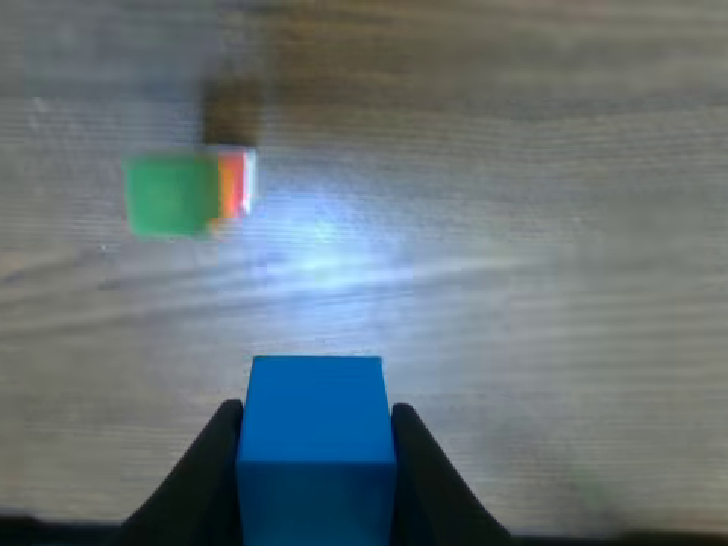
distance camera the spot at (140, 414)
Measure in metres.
0.304 m
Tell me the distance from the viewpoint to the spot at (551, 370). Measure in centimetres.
30.8 cm
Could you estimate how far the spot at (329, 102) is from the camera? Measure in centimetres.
25.0 cm
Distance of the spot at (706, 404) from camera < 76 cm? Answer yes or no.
yes
